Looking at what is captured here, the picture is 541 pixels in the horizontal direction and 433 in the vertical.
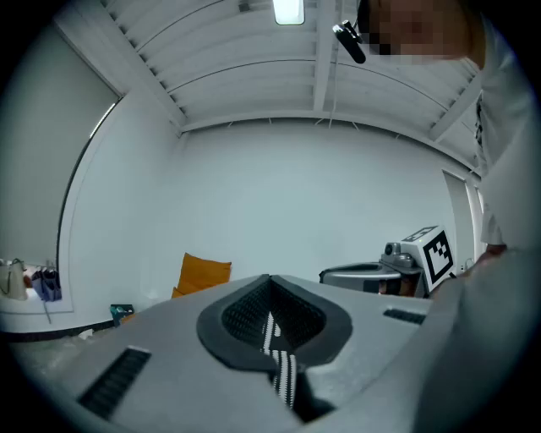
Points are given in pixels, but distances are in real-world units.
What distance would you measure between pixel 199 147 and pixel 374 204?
235.8cm

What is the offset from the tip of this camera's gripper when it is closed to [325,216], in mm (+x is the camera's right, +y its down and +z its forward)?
(507, -41, 1010)

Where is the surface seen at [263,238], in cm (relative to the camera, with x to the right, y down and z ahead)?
(-5.4, 22.1, 114.3)

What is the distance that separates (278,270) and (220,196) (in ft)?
3.152

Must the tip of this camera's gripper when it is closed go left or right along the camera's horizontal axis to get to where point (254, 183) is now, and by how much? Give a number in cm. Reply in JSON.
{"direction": "left", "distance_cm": 16.0}

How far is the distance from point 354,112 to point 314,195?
132.6 cm

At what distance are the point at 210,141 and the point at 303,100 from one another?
4.630 ft

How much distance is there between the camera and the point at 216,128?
5.617 ft

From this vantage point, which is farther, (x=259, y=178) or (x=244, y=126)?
(x=244, y=126)

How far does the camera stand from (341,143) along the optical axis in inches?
51.77

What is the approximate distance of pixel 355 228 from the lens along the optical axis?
104.5 cm

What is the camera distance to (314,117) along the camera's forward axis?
4.534 feet

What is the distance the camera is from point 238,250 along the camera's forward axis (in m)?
1.143

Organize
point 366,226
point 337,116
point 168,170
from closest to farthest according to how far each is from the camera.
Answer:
1. point 366,226
2. point 337,116
3. point 168,170

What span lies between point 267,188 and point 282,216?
1.121 ft

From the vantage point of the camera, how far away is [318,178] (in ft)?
4.043

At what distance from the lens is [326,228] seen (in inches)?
42.82

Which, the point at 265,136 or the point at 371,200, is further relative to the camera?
the point at 265,136

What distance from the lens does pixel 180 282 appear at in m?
1.026

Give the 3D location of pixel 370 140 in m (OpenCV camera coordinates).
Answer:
(1.334, -0.974, 1.273)

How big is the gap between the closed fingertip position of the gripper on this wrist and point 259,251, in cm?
105.0

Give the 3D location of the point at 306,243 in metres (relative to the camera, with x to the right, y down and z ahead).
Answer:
(0.326, 0.257, 1.077)

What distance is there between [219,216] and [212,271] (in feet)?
1.817

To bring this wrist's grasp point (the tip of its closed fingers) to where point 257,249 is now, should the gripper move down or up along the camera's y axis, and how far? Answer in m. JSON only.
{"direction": "down", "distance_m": 0.258}

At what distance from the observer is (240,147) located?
149.9cm

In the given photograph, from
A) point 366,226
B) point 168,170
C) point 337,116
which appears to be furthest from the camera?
point 168,170
